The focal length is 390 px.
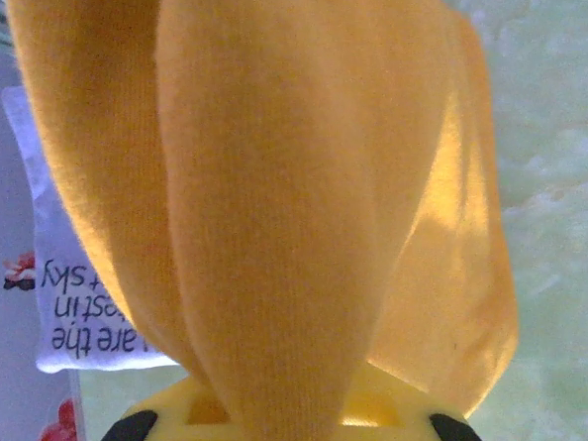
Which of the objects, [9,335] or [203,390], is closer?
[203,390]

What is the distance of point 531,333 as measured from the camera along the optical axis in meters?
0.226

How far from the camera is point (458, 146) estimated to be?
0.214 metres

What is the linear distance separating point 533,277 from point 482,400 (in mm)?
80

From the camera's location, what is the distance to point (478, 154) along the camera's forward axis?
0.223 metres

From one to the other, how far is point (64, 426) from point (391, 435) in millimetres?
448

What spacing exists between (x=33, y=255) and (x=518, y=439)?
1.401 ft

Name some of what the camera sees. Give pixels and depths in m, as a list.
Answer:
- flat lavender t-shirt (80,319): 0.252 m

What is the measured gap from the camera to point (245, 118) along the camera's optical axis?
0.063m

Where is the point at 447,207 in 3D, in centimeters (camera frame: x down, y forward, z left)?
(-0.7, 21.8, -8.6)

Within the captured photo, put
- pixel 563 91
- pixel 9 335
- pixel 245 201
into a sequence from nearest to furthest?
pixel 245 201 < pixel 563 91 < pixel 9 335

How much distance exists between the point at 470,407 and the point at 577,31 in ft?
0.723

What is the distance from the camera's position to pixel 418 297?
0.216 metres

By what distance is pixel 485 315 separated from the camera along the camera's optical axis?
0.227 meters

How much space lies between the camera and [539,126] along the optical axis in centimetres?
22.0

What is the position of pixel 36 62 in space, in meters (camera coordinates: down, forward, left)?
(-0.028, 0.067, 0.045)

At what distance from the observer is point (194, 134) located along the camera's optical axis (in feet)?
0.202

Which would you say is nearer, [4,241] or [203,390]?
[203,390]
